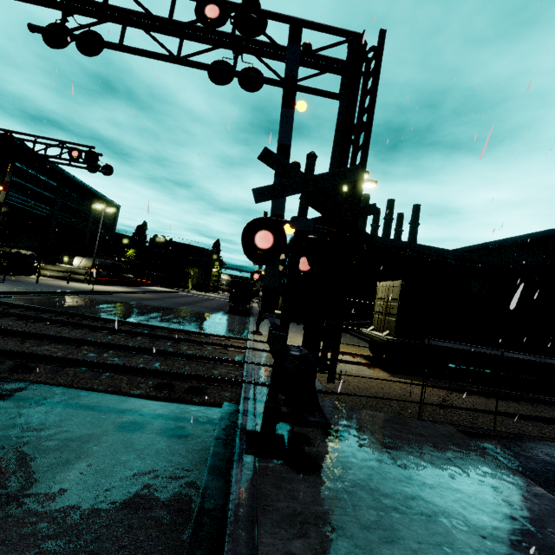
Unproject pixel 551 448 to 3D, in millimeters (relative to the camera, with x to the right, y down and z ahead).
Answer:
(6931, 4325, 7008)

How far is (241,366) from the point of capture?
9.49 metres

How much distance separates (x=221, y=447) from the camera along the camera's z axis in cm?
479

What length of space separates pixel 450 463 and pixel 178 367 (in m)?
7.22

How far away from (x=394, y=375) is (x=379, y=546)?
9.91m

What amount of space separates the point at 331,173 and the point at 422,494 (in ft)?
17.2

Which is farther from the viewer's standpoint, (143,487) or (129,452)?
(129,452)

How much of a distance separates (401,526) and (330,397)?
420cm

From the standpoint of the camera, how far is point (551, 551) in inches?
134

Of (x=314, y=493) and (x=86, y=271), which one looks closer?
(x=314, y=493)

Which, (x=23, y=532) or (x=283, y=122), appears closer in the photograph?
(x=23, y=532)

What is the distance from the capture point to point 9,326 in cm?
1044

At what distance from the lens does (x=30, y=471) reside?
3.67 m

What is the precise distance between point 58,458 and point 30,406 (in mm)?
1968

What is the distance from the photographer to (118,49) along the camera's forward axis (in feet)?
21.9

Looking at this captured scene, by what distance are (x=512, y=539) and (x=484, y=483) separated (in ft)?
4.20

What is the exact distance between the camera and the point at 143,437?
4.84 metres

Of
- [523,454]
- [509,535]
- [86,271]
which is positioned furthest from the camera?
[86,271]

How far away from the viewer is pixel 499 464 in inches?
213

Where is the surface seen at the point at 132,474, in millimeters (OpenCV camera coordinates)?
(-2047, 2780, 3910)

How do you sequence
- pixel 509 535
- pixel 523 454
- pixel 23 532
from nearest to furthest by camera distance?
1. pixel 23 532
2. pixel 509 535
3. pixel 523 454

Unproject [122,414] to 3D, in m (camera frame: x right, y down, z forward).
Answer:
(-3.05, 2.71, 5.48)

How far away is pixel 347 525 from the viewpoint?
3287mm
